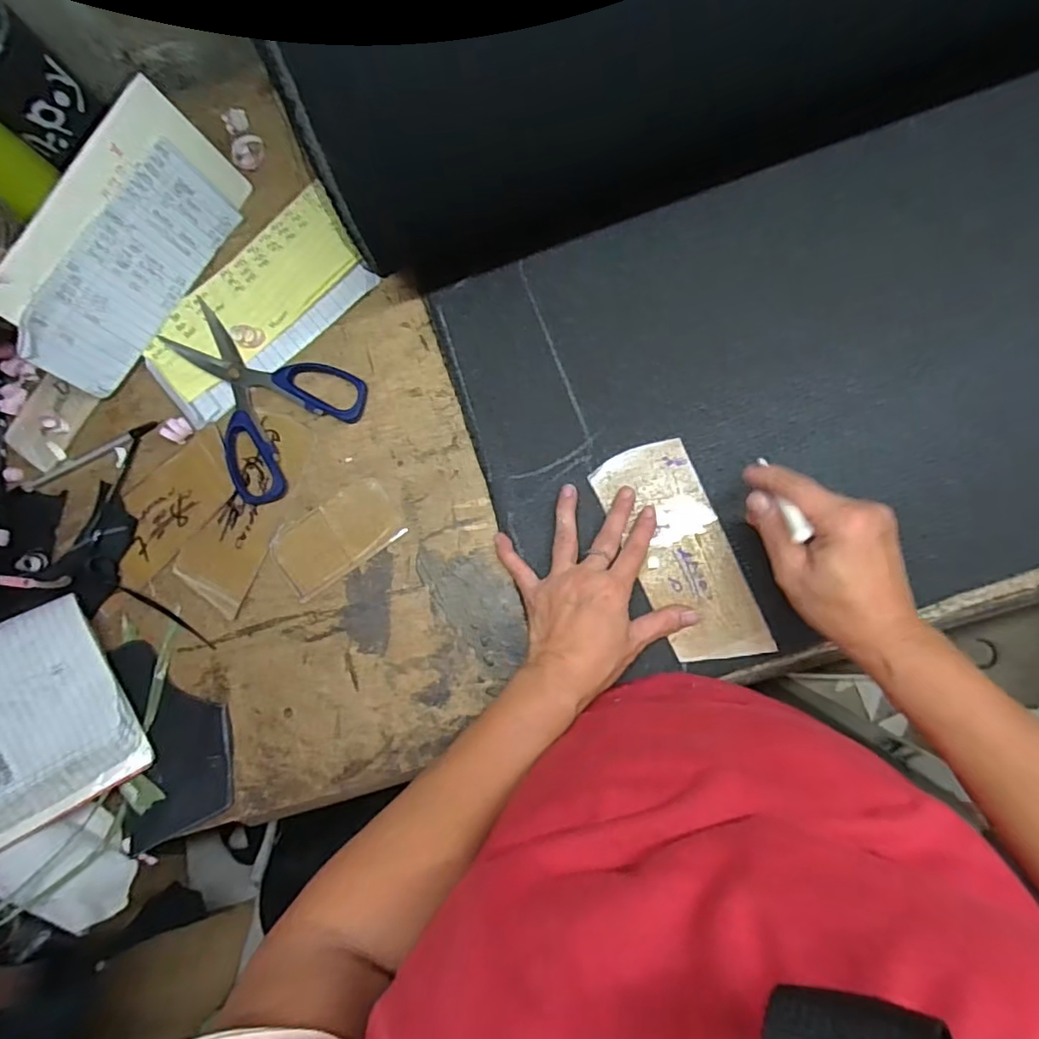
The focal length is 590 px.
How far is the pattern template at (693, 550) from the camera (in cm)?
43.6
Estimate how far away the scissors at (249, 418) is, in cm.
48.0
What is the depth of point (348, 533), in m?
0.462
